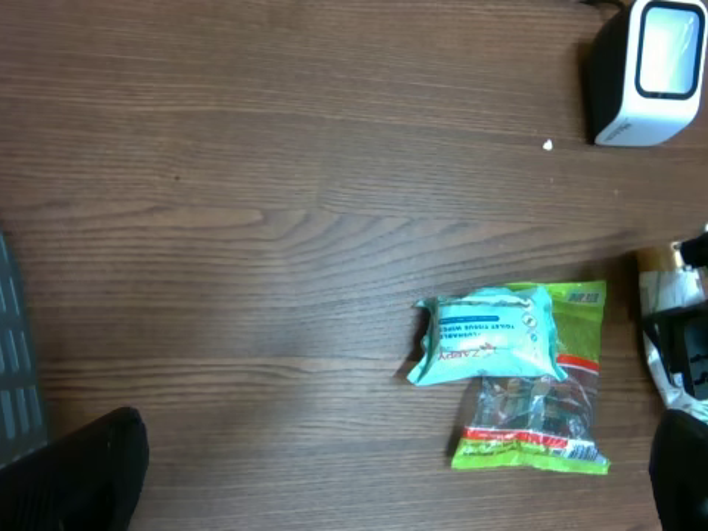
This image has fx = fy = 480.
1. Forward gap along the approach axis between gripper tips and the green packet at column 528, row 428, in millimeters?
234
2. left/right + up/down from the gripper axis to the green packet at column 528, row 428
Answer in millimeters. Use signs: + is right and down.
+116, +230
